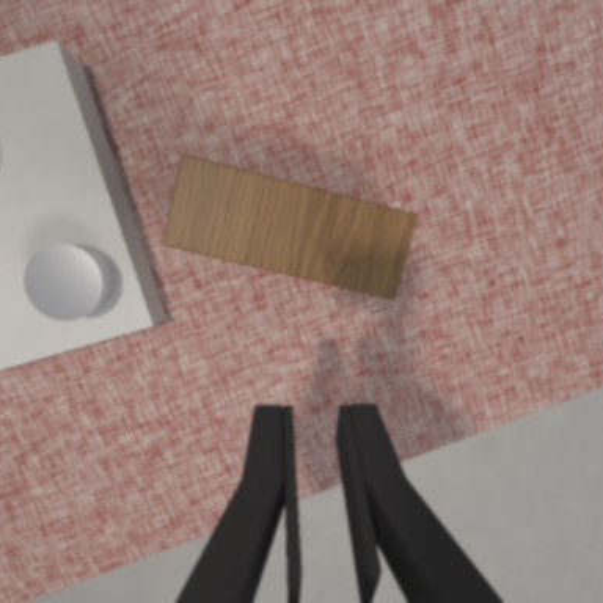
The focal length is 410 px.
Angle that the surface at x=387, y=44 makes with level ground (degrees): 0
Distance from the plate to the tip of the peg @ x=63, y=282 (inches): 0.7
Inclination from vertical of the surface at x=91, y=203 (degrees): 90
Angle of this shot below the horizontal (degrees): 80
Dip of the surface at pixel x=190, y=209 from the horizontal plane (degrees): 0
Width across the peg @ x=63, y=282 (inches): 1.3
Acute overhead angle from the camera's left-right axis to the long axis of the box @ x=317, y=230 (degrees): 14
